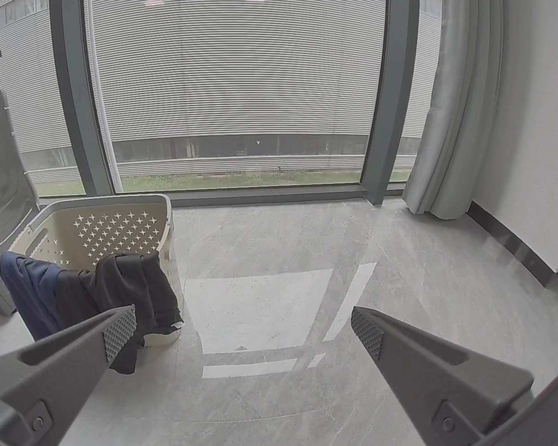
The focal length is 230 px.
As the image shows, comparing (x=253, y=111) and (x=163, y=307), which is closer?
(x=163, y=307)

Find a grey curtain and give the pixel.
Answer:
(448, 45)

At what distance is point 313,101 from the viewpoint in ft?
3.491

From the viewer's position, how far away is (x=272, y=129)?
3.622ft

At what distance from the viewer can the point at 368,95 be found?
1106mm

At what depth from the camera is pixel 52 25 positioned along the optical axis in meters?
0.426

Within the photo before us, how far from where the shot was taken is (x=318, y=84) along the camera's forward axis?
1020 mm

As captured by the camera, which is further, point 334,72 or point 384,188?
point 384,188

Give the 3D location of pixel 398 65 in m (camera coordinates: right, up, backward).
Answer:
(0.595, 0.709, -0.909)

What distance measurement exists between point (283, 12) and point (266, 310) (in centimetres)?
119.1

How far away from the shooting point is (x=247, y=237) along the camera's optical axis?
101.5cm

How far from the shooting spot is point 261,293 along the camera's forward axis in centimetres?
78.2

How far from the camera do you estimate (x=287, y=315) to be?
0.725m

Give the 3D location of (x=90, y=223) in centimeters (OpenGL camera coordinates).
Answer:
(-53.2, -1.7, -53.7)

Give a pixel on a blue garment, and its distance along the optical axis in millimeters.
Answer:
[30, 286], 296 millimeters

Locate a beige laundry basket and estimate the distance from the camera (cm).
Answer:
(101, 210), 52.8 cm

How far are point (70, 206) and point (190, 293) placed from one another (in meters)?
0.467

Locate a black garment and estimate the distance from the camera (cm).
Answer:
(120,292), 34.9 cm

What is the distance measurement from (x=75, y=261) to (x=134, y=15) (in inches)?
40.04

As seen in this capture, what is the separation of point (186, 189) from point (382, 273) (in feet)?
3.345
